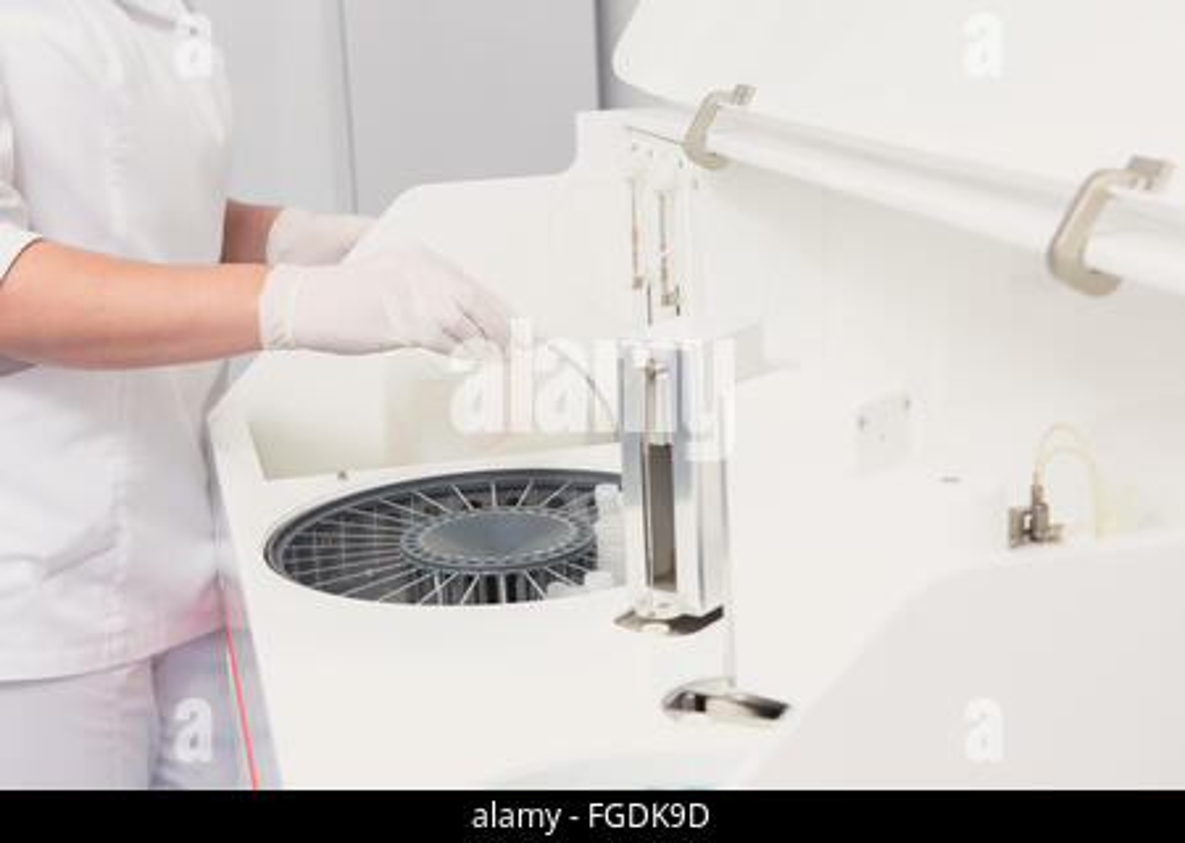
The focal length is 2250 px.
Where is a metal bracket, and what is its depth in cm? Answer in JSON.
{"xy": [1088, 219], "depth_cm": 131.8}
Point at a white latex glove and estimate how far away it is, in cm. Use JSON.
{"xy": [380, 306], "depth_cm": 185.6}
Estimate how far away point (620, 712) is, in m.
1.542
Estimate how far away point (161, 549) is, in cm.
206.8
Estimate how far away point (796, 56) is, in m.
1.755
